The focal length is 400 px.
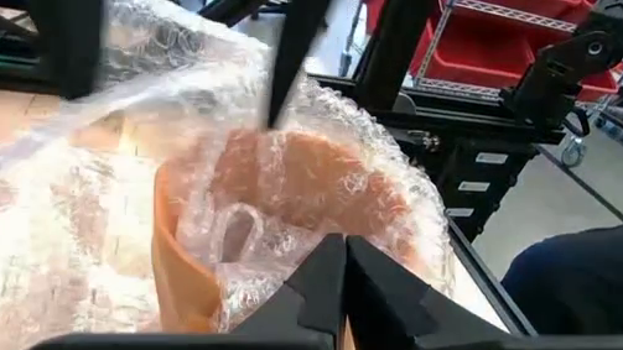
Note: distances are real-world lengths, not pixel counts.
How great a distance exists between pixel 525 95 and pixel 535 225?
1467mm

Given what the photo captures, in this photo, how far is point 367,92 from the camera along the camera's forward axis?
0.406 m

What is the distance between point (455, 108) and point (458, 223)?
15.8cm

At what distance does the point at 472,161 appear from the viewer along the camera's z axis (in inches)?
19.50

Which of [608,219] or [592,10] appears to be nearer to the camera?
[592,10]

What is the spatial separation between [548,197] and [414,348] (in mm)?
2261

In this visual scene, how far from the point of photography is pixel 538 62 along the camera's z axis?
0.480 meters

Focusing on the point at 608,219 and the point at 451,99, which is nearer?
the point at 451,99

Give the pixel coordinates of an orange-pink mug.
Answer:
[283, 193]

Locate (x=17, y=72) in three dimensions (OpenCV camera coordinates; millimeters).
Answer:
(-229, -80, 311)

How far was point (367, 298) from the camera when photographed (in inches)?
3.12

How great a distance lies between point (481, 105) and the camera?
0.534m

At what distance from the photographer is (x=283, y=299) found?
0.224ft

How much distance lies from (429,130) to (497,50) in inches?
71.66

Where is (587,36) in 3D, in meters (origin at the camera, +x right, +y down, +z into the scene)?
(0.290, -0.146, 0.421)

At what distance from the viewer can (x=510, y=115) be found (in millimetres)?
534

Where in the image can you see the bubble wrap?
[265,291]

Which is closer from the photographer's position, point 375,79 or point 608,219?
point 375,79

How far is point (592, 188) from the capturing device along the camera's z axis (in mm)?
2170
